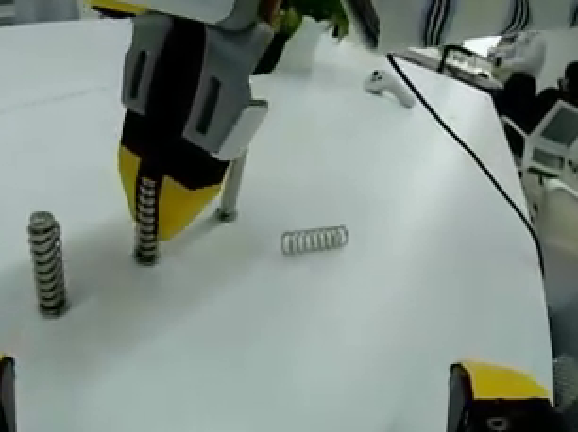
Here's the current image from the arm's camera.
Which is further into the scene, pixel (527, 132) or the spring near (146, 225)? pixel (527, 132)
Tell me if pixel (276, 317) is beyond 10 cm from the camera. yes
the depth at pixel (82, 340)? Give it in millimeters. 170 mm
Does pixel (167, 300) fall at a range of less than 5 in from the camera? no
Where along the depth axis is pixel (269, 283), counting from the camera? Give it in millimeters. 245 mm
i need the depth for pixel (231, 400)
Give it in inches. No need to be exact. 7 in
